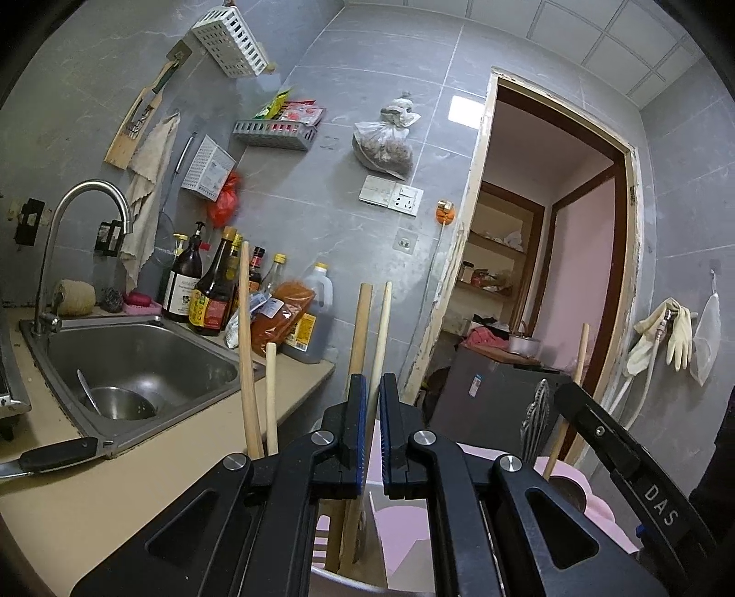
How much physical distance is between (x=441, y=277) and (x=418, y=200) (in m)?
0.228

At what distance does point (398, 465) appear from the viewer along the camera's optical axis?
7.1 cm

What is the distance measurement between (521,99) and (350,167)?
0.811 metres

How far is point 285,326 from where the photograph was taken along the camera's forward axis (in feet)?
2.127

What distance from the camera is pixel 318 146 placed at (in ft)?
2.537

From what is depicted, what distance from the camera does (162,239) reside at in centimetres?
59.3

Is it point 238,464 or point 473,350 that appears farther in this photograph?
point 473,350

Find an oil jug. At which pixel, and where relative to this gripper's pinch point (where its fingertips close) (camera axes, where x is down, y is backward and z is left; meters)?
(313,317), offset (-0.017, -0.545, 0.135)

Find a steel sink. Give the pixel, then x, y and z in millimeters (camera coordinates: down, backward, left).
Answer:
(138, 358), at (111, -473, 521)

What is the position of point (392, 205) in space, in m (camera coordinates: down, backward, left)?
(-0.291, -0.752, -0.066)

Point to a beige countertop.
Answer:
(83,496)

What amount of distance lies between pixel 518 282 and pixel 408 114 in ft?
5.497

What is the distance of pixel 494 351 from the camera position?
125.3cm

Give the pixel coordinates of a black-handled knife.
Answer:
(51, 459)

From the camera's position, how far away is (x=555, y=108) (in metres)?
0.736

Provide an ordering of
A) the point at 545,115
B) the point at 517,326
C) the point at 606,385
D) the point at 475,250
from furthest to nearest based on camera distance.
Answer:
1. the point at 475,250
2. the point at 517,326
3. the point at 545,115
4. the point at 606,385

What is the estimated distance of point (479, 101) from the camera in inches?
28.76

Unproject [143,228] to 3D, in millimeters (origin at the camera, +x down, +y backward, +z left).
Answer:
(-182, -460, 503)

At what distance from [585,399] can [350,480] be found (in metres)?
0.127

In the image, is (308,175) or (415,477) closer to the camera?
(415,477)

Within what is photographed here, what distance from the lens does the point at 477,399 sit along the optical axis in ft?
3.681
